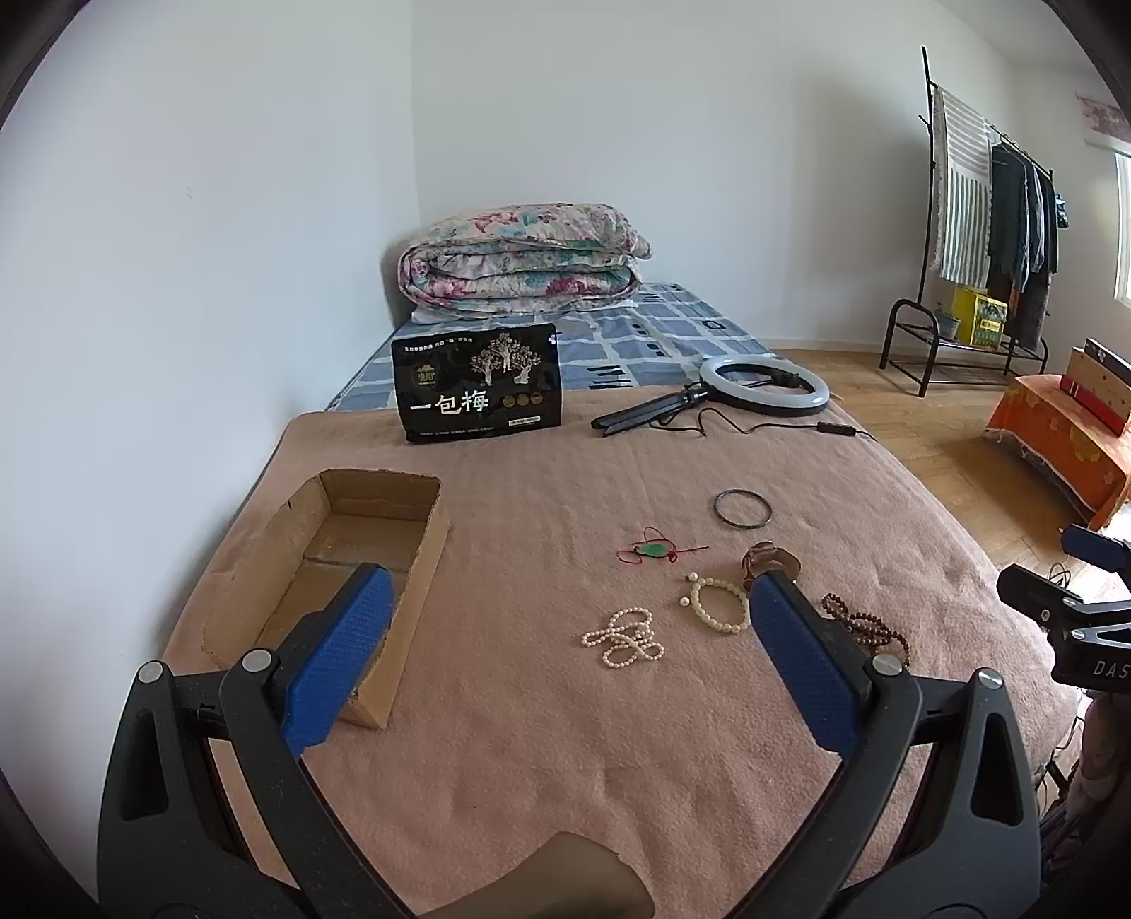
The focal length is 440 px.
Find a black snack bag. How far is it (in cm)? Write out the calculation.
Position in the image: (496, 381)
Endpoints: (396, 391), (560, 375)
Apparent size = √((560 − 396)² + (391 − 375)²) = 165 px
Actual size ≈ 23.2 cm
Depth = focal length × actual size ÷ apparent size = 440 × 23.2 ÷ 165 = 61.9 cm
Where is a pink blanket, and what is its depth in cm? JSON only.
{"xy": [685, 761], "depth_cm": 23.8}
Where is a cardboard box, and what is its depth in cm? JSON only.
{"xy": [343, 518], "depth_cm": 45.4}
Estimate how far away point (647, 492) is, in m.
0.50
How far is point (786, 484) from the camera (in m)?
0.50
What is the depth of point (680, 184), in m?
1.47
